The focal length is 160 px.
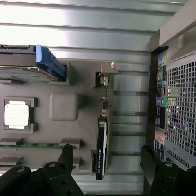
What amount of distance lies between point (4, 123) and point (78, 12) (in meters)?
0.247

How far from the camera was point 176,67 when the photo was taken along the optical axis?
0.758ft

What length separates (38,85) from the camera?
0.987 ft

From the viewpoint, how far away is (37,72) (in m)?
0.173

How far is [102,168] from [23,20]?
0.300 m

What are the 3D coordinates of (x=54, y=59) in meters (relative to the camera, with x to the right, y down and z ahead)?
(-0.051, -0.045, 0.188)

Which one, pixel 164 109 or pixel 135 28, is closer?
pixel 164 109

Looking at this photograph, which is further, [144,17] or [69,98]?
[144,17]

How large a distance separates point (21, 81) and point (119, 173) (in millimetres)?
257

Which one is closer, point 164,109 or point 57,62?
point 57,62

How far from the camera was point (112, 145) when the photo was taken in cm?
31.6

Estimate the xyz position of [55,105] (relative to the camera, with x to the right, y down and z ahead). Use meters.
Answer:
(-0.044, 0.008, 0.164)

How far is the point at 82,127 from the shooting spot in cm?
30.7

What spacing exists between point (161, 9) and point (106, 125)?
0.253m

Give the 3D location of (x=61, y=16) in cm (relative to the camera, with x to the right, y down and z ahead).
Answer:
(-6.9, -15.4, 30.6)

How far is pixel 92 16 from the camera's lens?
30.8 cm

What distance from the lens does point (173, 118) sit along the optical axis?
23.2cm

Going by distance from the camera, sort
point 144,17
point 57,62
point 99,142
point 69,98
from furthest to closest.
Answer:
point 144,17 > point 99,142 > point 57,62 > point 69,98

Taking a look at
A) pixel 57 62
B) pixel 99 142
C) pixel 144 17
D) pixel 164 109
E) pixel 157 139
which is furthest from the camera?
pixel 144 17

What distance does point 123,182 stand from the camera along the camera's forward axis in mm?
318

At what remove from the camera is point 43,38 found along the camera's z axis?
1.006 ft

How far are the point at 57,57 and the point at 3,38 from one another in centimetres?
10.8

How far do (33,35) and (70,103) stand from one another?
0.692 feet
